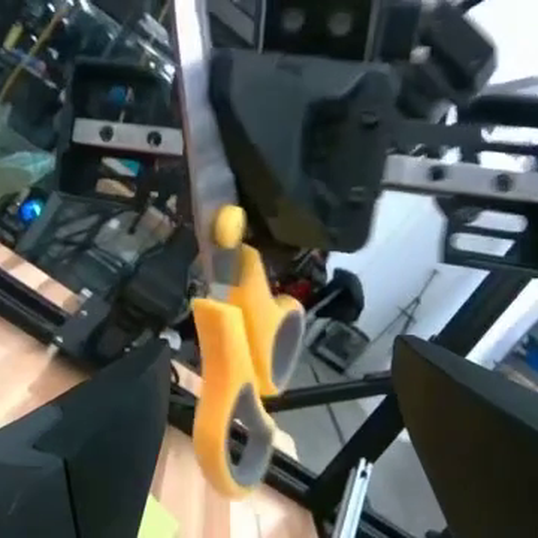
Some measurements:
Q1. Tell me if the tool tip is pointed at the scissors at (238, 351) with no more than 37 millimetres of miss. Yes or no?
A1. Yes.

Q2. Looking down the gripper's axis, how far ahead of the tips is the scissors at (238, 351)?
A2. 31 millimetres.

